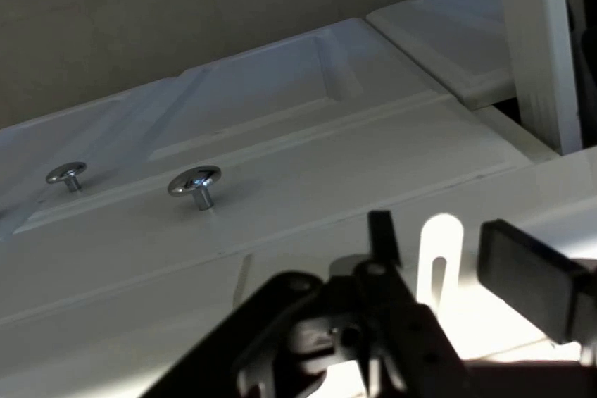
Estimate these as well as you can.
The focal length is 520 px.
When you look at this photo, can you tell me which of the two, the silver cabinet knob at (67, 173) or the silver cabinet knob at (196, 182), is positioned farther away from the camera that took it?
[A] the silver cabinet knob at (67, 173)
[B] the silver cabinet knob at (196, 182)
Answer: A
